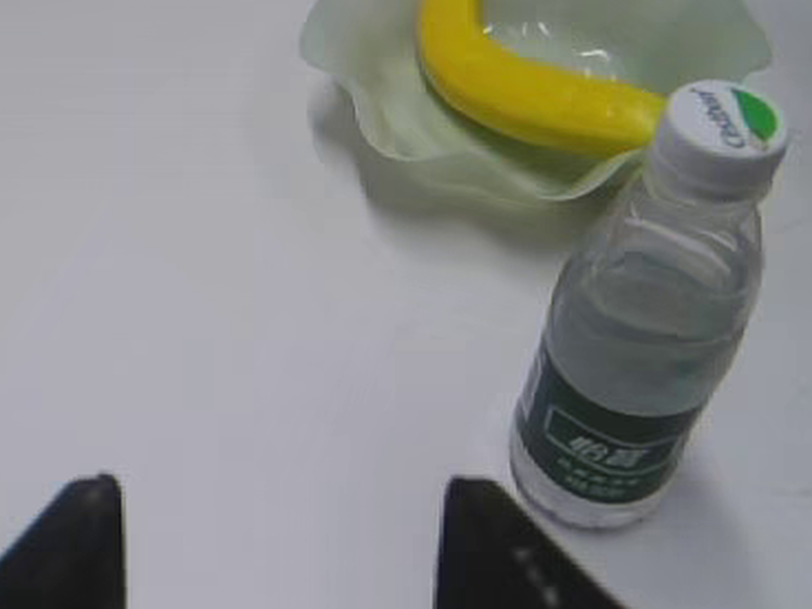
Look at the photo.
Raising the minimum range of a depth filter until one of the bottle at pixel <658, 287> or the banana at pixel <541, 104> is dropped, which goes first?

the bottle

Starting at the camera, which would the arm touch after the shorter straight move, the bottle at pixel <658, 287> or the banana at pixel <541, 104>?

the bottle

Should a hand pushing the bottle at pixel <658, 287> toward the gripper rest on its right side, camera's view?

yes

Would the bottle at pixel <658, 287> survive a crop that discards everything to the left of the gripper?

yes

